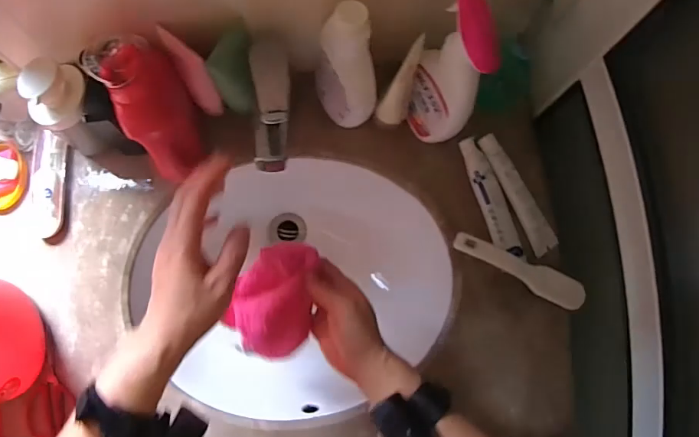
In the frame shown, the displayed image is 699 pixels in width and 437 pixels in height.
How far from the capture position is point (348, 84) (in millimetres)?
507

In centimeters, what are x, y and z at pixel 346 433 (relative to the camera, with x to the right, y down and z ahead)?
(0.1, 26.2, 53.4)

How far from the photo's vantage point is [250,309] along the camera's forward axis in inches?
19.09

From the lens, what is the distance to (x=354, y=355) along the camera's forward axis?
1.470 ft

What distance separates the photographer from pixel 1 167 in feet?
1.773

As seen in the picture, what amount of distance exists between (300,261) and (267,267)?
3.6cm

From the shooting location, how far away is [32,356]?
0.485 metres

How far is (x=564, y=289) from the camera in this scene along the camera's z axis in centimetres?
56.3

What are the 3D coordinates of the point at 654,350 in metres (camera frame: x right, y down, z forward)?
(0.341, 0.146, 0.429)

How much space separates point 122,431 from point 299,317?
22.5 cm

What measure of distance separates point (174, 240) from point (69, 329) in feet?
1.087

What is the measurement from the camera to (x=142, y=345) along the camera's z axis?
1.092ft

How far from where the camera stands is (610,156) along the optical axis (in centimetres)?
49.2

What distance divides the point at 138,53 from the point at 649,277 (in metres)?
0.572

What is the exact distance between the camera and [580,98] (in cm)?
54.1

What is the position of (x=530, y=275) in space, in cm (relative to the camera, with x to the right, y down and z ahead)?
(22.8, 7.1, 55.9)

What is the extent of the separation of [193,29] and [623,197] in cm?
51.6
